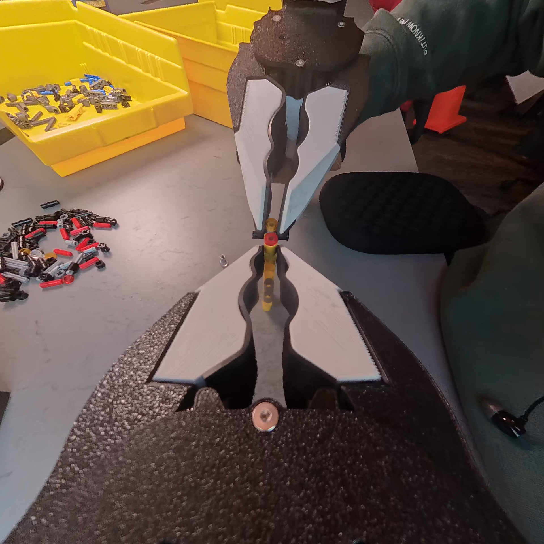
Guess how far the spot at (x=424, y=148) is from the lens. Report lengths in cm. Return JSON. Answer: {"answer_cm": 181.4}
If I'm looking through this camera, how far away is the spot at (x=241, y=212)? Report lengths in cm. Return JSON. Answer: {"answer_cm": 26.9}
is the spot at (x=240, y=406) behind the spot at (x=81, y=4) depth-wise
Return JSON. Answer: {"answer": false}
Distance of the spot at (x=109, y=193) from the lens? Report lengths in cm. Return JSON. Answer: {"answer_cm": 27.1}
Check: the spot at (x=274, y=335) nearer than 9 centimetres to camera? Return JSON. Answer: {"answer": false}
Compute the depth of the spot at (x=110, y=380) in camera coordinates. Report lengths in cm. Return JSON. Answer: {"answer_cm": 6.4}
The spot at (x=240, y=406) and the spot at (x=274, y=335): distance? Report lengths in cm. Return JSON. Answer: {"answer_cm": 5.7}
